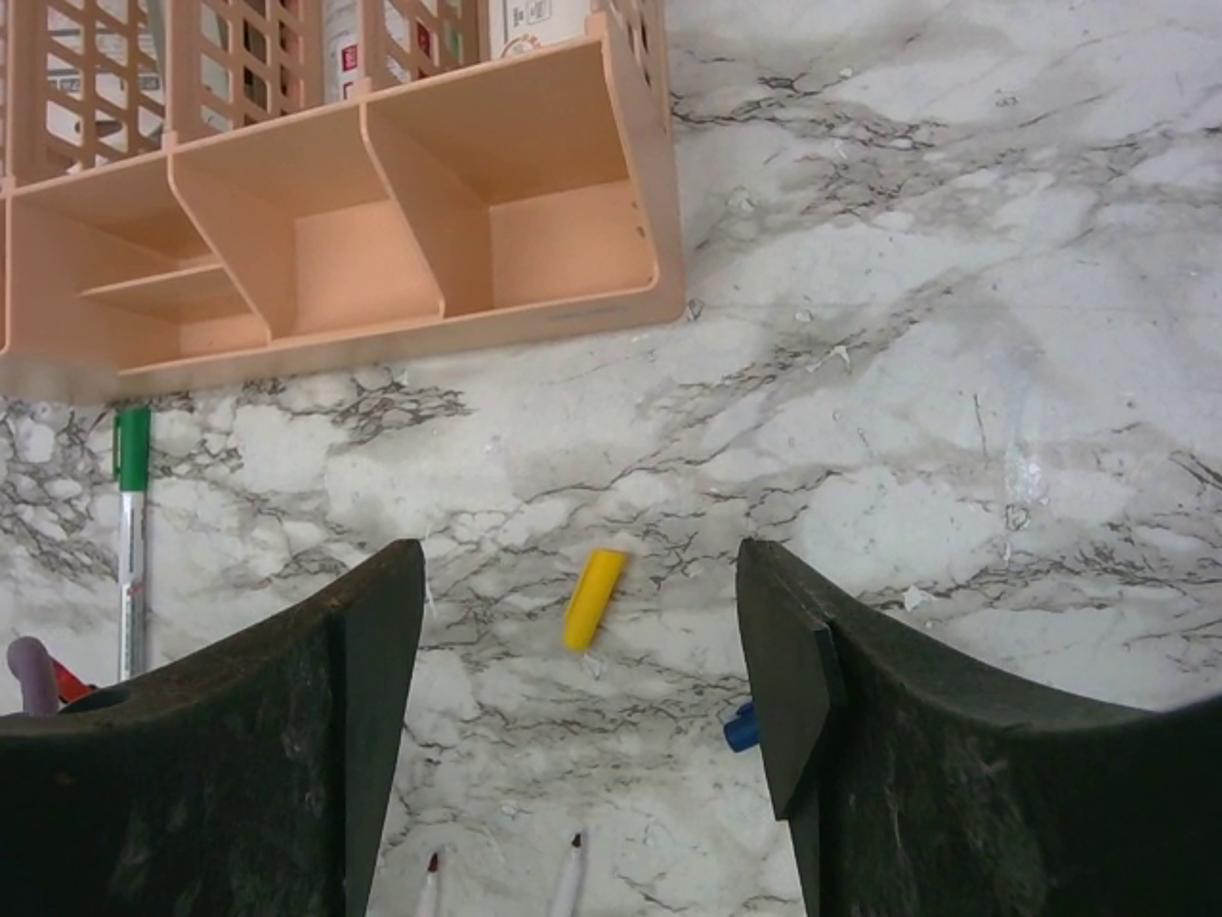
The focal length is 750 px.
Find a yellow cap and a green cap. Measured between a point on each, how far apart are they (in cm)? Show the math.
Yellow cap: pixel (604, 564), depth ~ 28.6 cm
Green cap: pixel (128, 421), depth ~ 36.4 cm
Offset across the image ~ 24.1 cm
Depth offset = 36.4 - 28.6 = 7.8 cm
Straight-line distance = sqrt(offset across the image**2 + depth offset**2) = sqrt(24.1**2 + 7.8**2) = 25.3 cm
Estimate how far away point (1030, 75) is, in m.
0.261
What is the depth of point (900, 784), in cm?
6.8
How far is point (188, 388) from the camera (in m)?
0.360
